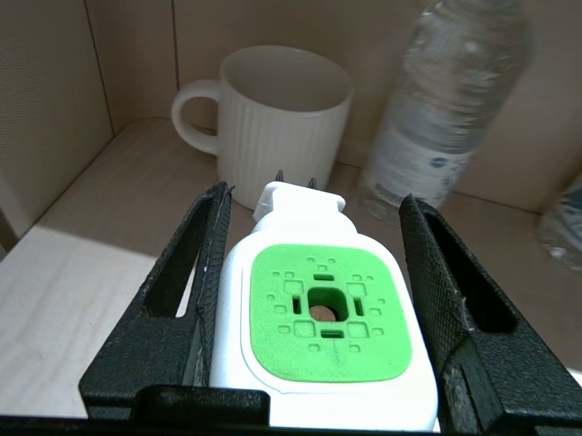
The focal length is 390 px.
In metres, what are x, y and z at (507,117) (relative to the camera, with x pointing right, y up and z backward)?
(0.162, 0.076, -0.292)

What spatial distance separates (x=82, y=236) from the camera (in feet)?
0.941

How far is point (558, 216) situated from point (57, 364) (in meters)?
0.378

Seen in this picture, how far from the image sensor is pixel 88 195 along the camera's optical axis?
0.997 feet

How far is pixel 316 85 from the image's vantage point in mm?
297

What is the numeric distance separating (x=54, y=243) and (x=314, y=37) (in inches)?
9.50

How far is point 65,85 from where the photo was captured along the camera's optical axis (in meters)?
0.268

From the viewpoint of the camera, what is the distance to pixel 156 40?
30.8 cm

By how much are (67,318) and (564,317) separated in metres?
0.353

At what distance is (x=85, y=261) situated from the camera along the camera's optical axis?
0.279m

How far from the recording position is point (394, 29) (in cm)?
27.4

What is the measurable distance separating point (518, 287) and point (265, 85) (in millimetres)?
255

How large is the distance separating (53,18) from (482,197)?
1.185ft

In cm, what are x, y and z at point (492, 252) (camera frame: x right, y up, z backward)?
(17.0, -2.9, -32.9)

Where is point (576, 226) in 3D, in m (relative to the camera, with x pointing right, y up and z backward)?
(0.218, -0.007, -0.298)

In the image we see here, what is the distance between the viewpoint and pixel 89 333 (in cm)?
24.9

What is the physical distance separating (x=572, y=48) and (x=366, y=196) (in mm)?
168

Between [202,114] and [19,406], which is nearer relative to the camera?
[19,406]

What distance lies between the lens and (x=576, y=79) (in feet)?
0.871

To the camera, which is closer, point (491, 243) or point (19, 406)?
point (19, 406)
